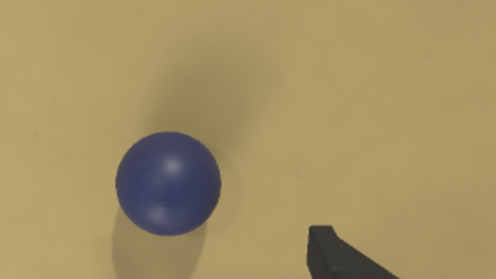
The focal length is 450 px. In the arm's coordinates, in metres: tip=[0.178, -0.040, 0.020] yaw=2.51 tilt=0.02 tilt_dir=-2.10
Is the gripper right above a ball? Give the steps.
Ball: pixel (169, 184)
Going straight down, the gripper lands at: (158, 218)
Gap right in the picture ≈ 0.006 m
Gap up in the picture ≈ 0.013 m
Picture right, in the arm's axes = (cos(yaw), sin(yaw)) = (cos(2.51), sin(2.51)) = (-0.807, 0.590)
Picture up, in the arm's axes = (-sin(yaw), cos(yaw)) = (-0.590, -0.807)
Move = gap right × picture right + gap up × picture up = 0.006 × (-0.807, 0.590) + 0.013 × (-0.590, -0.807) = (-0.013, -0.007) m
Target = tip + move = (0.178, -0.040) + (-0.013, -0.007) = (0.165, -0.047) m
Distance to move = √((-0.013)² + (-0.007)²) = 0.015 m
Lined up (within 0.02 m)? 0.015 < 0.02, so yes
